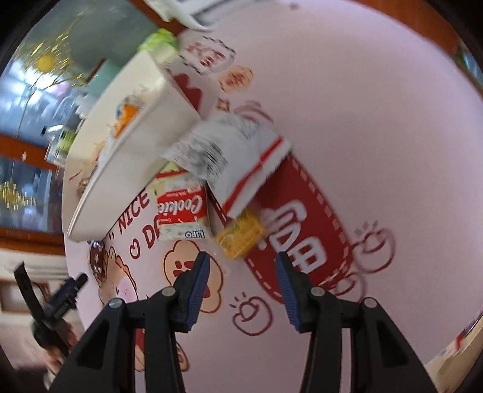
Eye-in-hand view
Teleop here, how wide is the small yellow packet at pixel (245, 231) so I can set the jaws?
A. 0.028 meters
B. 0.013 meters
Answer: A
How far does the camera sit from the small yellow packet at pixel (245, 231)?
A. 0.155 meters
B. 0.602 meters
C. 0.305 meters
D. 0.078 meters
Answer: A
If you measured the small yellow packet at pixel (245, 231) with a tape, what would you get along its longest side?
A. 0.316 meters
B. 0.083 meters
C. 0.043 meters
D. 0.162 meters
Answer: C
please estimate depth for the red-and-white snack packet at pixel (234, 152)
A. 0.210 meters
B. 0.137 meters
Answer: B
